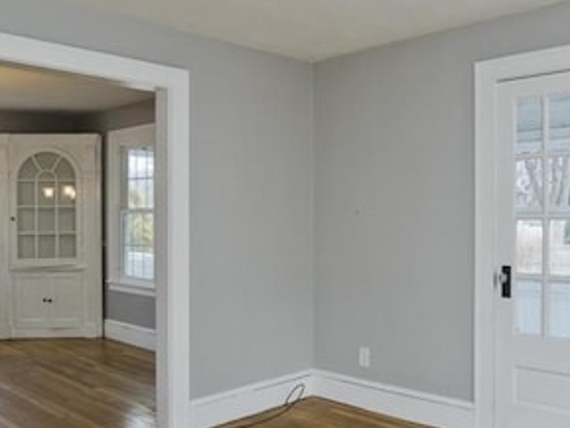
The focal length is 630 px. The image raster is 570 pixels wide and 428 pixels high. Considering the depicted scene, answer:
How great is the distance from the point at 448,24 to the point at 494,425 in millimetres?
2512

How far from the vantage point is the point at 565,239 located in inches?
134

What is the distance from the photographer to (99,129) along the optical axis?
7712 mm

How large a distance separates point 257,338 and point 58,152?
4.23 metres

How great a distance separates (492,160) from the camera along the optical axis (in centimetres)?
374

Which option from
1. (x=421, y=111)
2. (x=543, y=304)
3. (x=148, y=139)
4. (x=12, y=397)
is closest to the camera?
(x=543, y=304)

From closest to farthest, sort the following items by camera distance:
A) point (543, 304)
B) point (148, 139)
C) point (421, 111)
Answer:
point (543, 304)
point (421, 111)
point (148, 139)

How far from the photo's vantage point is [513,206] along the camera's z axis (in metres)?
3.65

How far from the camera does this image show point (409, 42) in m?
4.23

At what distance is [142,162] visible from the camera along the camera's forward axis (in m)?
7.24

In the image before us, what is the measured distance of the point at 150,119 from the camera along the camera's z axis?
6.95 metres

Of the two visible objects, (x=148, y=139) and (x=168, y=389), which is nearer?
(x=168, y=389)

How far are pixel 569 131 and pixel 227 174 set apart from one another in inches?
87.3

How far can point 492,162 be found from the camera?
3744 millimetres

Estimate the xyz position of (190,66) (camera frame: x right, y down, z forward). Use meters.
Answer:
(-0.59, -0.95, 4.18)

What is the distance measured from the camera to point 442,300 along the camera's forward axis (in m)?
4.04

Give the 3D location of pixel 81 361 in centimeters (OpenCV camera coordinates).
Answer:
(-189, 141, 620)

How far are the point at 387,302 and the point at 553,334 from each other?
122cm

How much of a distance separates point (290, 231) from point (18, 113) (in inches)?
179

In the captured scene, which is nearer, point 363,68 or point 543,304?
point 543,304

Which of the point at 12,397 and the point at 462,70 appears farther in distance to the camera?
the point at 12,397

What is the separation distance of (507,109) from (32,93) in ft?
15.8

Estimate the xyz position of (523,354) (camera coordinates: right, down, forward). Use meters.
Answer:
(1.43, 0.83, 3.59)
